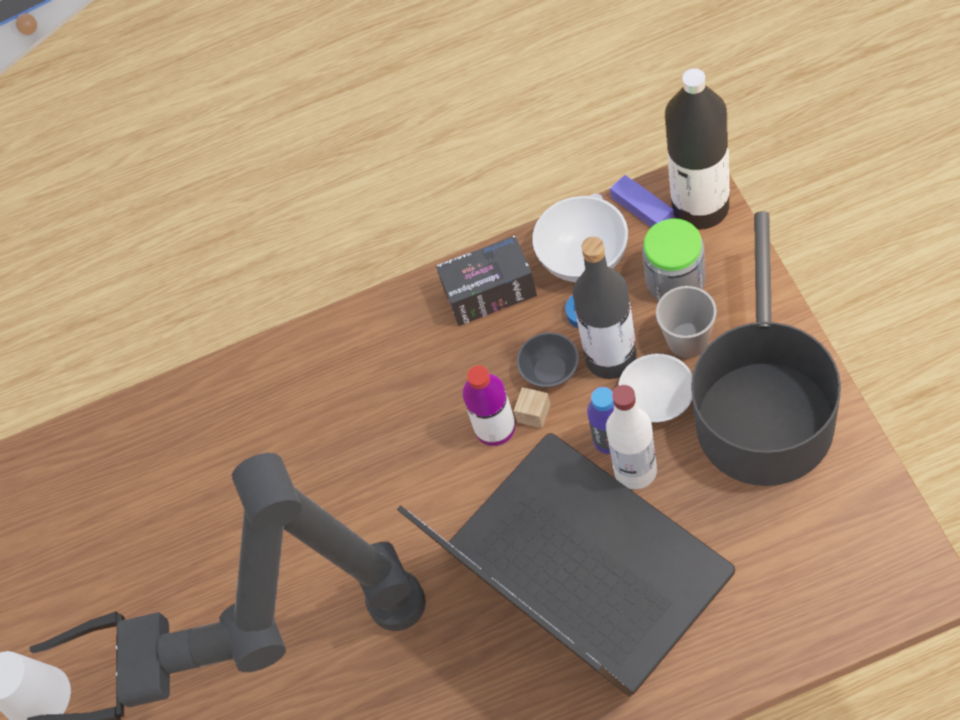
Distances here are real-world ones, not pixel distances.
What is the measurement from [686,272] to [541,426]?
0.305 metres

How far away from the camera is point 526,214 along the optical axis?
10.438 ft

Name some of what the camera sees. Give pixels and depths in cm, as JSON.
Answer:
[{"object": "bottle", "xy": [631, 440], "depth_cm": 207.0}]

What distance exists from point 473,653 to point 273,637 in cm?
37.7

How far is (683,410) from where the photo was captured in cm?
221.1

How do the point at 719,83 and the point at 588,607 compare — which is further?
the point at 719,83

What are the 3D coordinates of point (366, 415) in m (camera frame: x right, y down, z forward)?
(-0.168, 0.082, 2.320)

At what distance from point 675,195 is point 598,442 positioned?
1.335 feet

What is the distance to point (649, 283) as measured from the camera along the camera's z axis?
2.313 metres

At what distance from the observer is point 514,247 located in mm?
2340

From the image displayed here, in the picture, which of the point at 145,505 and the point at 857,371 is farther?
the point at 857,371

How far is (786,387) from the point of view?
7.325ft

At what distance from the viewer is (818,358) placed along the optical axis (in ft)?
7.105

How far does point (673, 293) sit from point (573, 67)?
1.220m

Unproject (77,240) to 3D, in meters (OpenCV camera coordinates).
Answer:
(-0.855, -0.254, 3.325)

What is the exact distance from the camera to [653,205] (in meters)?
2.390

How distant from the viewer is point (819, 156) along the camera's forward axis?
3.141 metres

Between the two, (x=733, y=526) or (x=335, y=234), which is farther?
(x=335, y=234)
